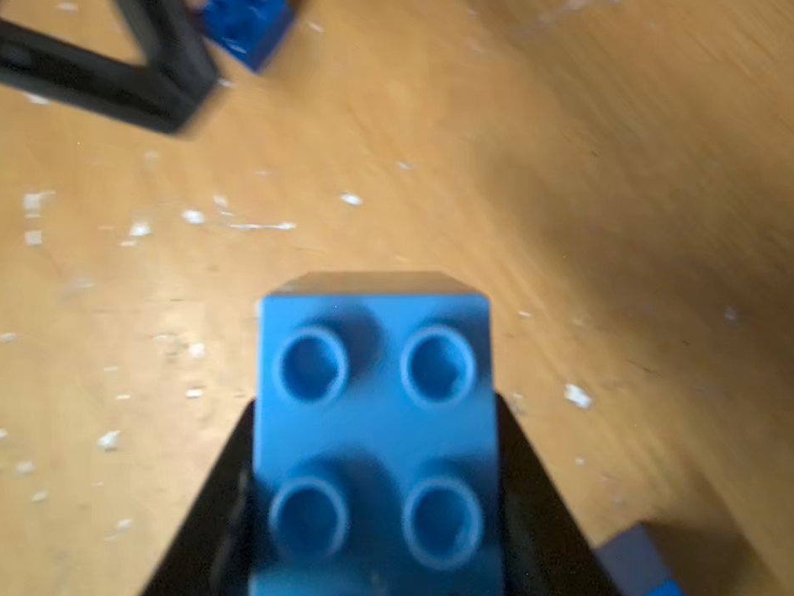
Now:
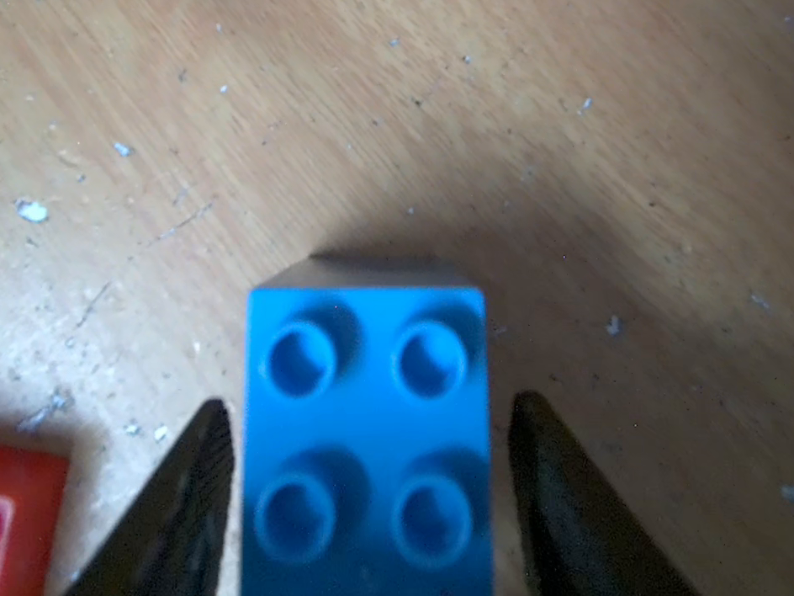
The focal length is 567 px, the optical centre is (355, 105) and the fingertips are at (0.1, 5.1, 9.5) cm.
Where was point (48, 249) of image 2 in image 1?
[358, 222]
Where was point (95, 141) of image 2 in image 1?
[388, 161]
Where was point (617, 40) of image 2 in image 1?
[741, 124]
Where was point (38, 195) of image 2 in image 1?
[353, 190]
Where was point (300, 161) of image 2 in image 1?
[516, 184]
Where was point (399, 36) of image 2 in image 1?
[584, 111]
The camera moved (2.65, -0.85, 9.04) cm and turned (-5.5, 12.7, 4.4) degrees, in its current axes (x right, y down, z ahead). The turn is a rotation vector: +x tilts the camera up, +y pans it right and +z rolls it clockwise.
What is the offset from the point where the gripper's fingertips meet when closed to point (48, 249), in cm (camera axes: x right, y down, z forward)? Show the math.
Same point in image 1: (358, 222)
Lens distortion: small
Corrected for the turn = (358, 222) rotated by (5.5, -12.7, -4.4) degrees = (238, 172)
Disparity in x = 238 - 48 = 190 px
Pixels from centre = 238 - 355 = -117 px
Depth = (focal length * move right - pixels from centre * move ahead) / disparity = (567 * 2.65 - (-117) * 9.04) / 190 = (1502.55 - (-1057.68)) / 190 = 2560.23 / 190 = 13.5 cm
Right of the camera: about -7.4 cm
Down from the camera: about 3.2 cm
From the fingertips = (right, down, depth) - fingertips = (-7.4, 3.2, 13.5) - (0.1, 5.1, 9.5) = (-7.5, -1.9, 4.0) cm
Between the fingers? no
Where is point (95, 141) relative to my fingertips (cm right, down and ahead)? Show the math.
Same point in image 1: (388, 161)
Lens distortion: small
Corrected for the turn = (388, 161) rotated by (5.5, -12.7, -4.4) degrees = (264, 109)
Disparity in x = 264 - 95 = 169 px
Pixels from centre = 264 - 355 = -91 px
Depth = (focal length * move right - pixels from centre * move ahead) / disparity = (567 * 2.65 - (-91) * 9.04) / 169 = (1502.55 - (-822.64)) / 169 = 2325.19 / 169 = 13.8 cm
Right of the camera = (x - centre x) * depth / focal length = (95 - 355) * 13.8 / 567 = -6.3 cm
Down from the camera = (y - centre y) * depth / focal length = (141 - 105) * 13.8 / 567 = 0.9 cm
From the fingertips = (right, down, depth) - fingertips = (-6.3, 0.9, 13.8) - (0.1, 5.1, 9.5) = (-6.4, -4.2, 4.3) cm
Between the fingers? no
